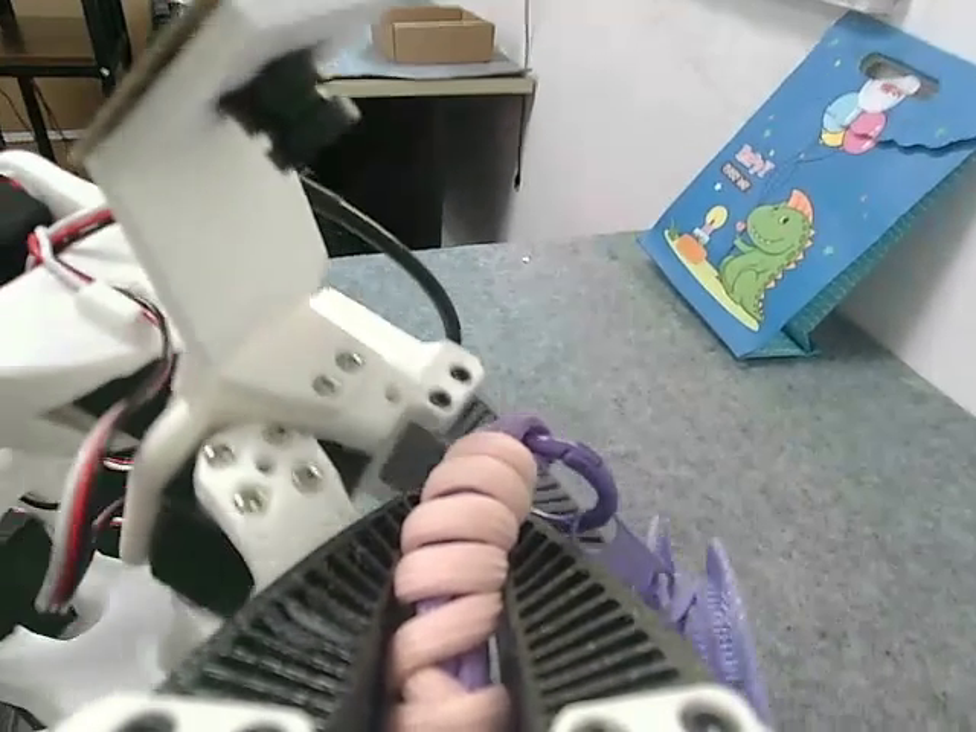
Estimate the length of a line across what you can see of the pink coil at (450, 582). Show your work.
Real size ≈ 1.6 cm
Endpoints: (395, 576), (501, 588)
Apparent size = sqrt((501 - 395)^2 + (588 - 576)^2) = 107 px
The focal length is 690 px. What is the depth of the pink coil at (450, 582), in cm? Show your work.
Distance from the camera = focal length * real size / apparent size = 690 * 1.6 / 107 = 10.3 cm
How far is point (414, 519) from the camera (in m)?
0.11
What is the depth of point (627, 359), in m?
0.55
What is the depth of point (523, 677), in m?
0.09
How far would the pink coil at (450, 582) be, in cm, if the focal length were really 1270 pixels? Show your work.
Distance from the camera = focal length * real size / apparent size = 1270 * 1.6 / 107 = 19.0 cm
